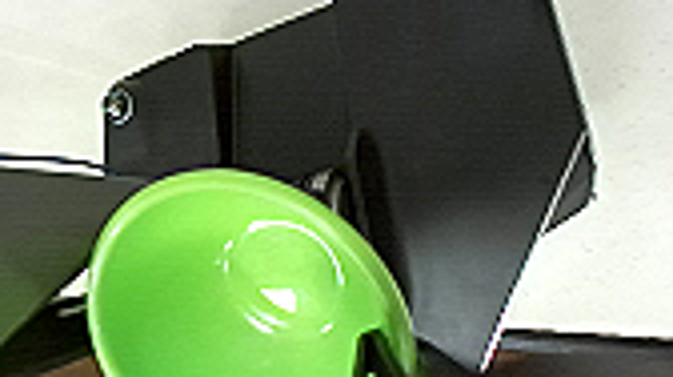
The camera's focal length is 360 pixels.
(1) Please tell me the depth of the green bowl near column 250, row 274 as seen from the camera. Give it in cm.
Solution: 16.8
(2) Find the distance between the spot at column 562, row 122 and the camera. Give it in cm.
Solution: 34.6
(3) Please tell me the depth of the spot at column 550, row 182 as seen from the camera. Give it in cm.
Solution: 34.3
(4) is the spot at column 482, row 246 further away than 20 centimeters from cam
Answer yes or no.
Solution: Yes.
